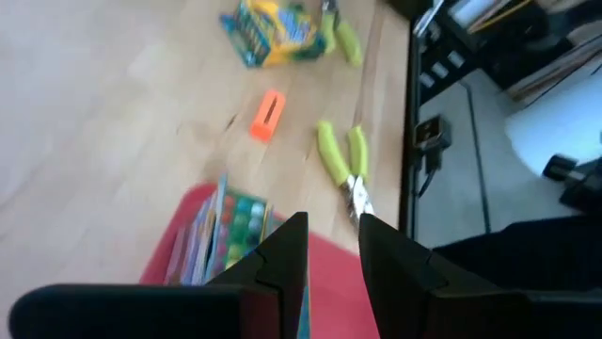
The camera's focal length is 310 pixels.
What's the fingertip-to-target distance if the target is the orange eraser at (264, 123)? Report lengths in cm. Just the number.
21.7
